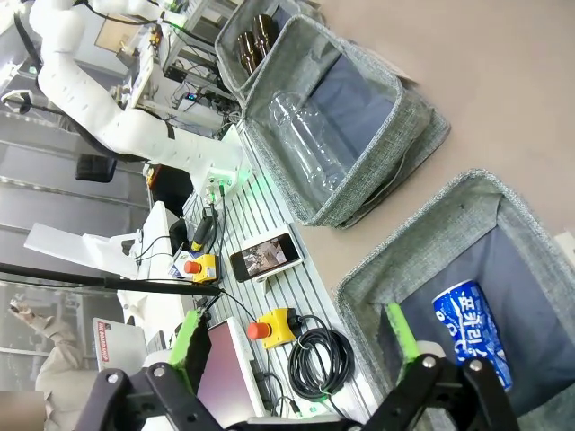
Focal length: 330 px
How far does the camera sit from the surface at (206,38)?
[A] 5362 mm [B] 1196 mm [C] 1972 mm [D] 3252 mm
[C]
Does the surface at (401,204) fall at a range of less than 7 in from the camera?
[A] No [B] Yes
[A]
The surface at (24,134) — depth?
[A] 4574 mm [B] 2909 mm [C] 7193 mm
[B]
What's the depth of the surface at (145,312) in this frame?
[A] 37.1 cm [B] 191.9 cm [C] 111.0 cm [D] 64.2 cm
[C]
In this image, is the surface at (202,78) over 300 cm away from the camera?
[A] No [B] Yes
[A]
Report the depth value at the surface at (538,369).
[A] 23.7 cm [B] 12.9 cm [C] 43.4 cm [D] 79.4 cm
[A]
